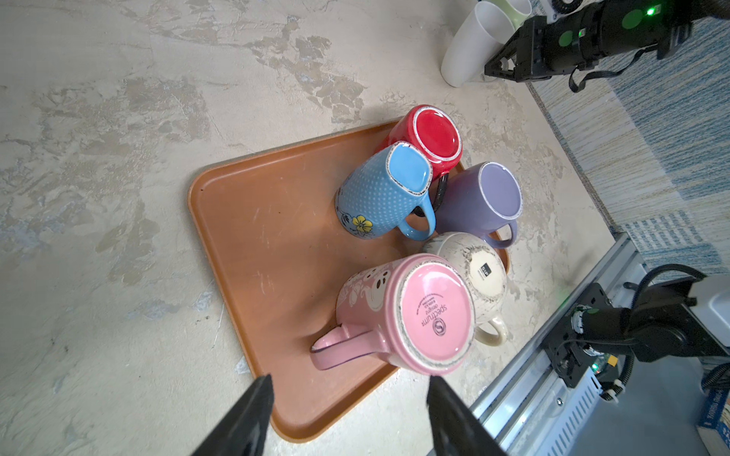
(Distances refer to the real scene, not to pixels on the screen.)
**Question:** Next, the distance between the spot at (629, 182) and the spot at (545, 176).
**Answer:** 20.0 cm or so.

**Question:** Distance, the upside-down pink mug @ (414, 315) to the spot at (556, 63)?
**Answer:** Somewhere around 36.2 cm.

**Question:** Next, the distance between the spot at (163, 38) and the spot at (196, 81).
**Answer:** Roughly 6.2 cm.

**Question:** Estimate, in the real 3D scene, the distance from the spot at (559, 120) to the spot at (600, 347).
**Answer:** It comes to 47.7 cm.

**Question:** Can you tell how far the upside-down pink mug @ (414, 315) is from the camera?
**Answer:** That's 19.3 cm.

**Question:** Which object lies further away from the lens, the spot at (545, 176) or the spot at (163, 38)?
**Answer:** The spot at (545, 176), it's more distant.

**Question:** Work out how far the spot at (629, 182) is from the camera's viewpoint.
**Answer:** Close to 54.6 cm.

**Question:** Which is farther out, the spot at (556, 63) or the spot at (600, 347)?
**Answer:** The spot at (600, 347) sits farther back.

